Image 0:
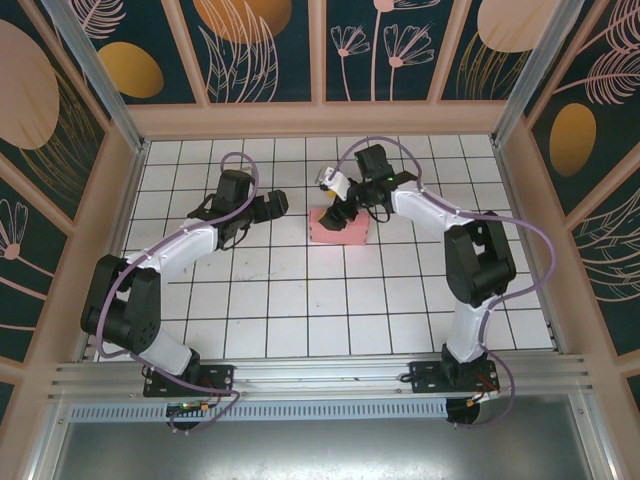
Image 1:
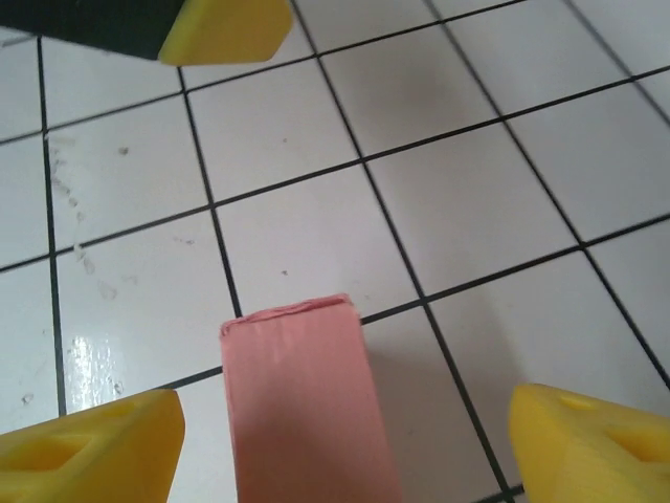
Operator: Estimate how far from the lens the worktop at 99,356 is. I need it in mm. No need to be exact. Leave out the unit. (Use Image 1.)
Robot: 224
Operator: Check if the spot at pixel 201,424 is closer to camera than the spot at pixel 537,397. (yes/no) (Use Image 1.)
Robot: No.
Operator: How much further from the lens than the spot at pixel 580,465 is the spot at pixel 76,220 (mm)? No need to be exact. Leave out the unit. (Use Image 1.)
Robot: 190
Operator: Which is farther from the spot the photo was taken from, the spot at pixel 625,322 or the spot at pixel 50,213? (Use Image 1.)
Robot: spot at pixel 50,213
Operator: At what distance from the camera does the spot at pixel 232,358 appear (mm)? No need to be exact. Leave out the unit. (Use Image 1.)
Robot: 119
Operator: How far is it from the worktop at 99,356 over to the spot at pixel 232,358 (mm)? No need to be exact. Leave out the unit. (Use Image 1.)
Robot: 146
